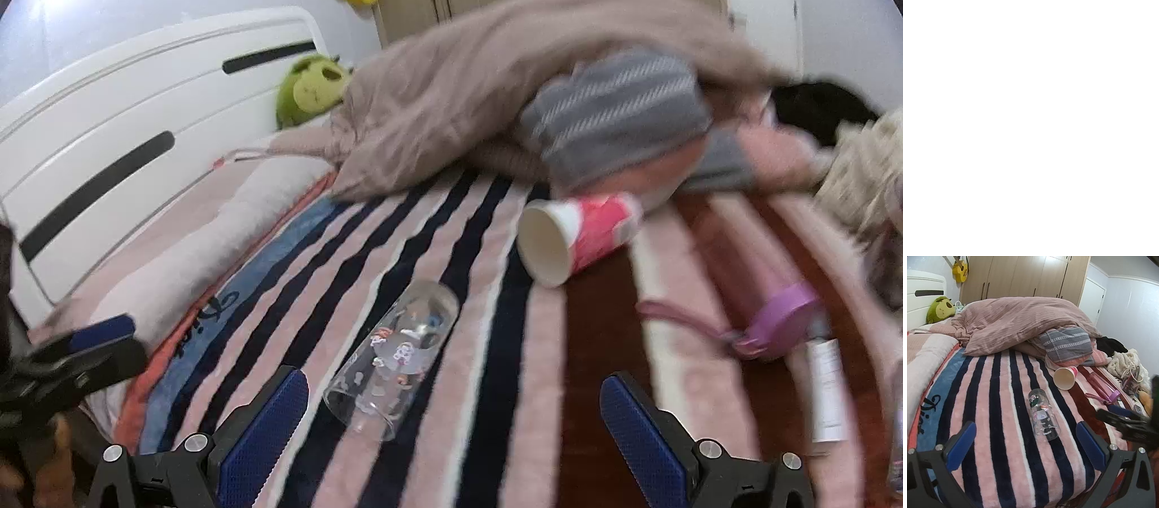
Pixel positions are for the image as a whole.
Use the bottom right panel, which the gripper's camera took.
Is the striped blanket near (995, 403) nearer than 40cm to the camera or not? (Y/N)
Y
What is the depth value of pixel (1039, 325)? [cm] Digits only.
52.6
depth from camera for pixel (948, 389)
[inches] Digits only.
11.7
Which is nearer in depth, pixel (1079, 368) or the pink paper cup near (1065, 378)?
pink paper cup near (1065, 378)
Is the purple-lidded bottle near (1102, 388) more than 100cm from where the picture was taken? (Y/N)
N
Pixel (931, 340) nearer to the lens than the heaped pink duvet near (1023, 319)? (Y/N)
Y
